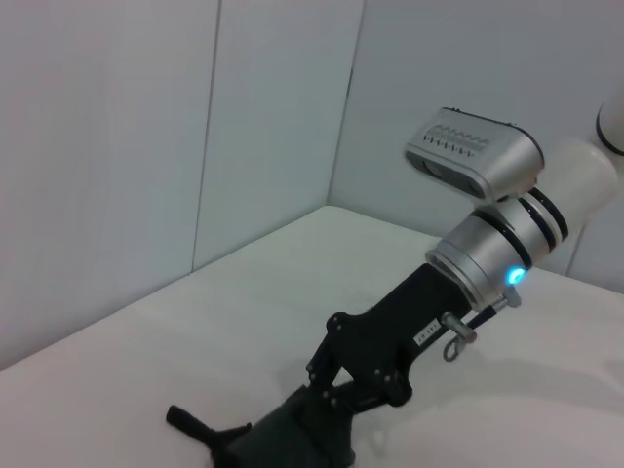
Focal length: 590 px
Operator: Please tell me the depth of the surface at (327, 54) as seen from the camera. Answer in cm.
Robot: 83
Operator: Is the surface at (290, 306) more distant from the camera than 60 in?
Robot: no
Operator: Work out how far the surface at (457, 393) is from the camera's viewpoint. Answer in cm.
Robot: 56
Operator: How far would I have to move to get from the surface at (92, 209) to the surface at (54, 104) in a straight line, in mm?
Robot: 103
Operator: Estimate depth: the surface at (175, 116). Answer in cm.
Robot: 58
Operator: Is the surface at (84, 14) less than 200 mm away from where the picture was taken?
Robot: no
